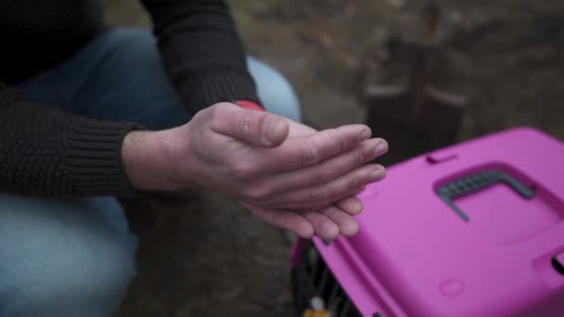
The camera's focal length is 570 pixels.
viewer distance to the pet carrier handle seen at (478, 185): 58.0 cm
